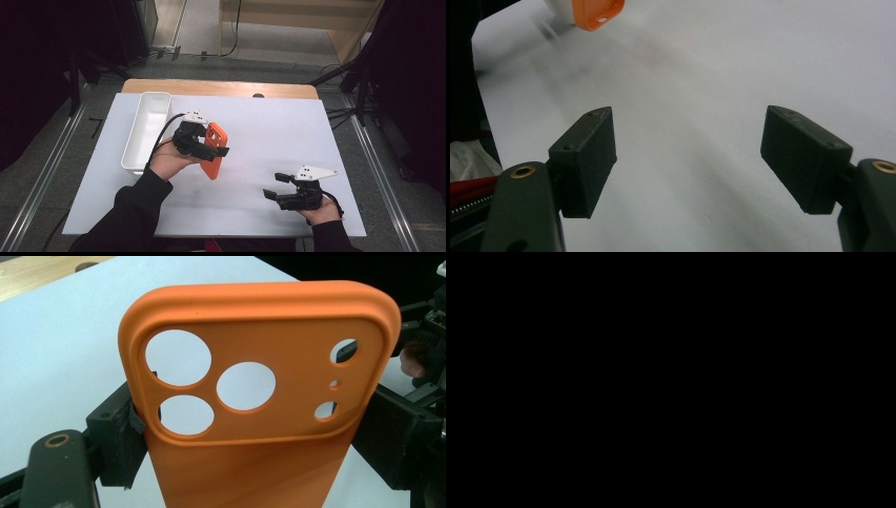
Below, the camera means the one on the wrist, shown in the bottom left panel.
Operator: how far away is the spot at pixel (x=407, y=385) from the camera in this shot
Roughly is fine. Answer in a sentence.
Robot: It's about 34 centimetres away.
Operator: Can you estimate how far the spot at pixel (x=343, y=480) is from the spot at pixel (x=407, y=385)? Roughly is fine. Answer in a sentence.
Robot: My estimate is 21 centimetres.
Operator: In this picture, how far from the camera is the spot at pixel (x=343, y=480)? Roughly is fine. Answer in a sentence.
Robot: The depth is 23 centimetres.
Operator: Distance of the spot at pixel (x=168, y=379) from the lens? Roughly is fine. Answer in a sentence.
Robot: That's 25 centimetres.
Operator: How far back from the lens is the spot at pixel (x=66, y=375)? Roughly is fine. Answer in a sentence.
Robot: The camera is 23 centimetres from the spot at pixel (x=66, y=375).
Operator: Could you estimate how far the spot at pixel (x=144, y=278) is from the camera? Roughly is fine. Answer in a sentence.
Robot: The camera is 34 centimetres from the spot at pixel (x=144, y=278).
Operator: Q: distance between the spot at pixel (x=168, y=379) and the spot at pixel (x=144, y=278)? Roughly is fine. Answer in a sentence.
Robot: That's roughly 19 centimetres.
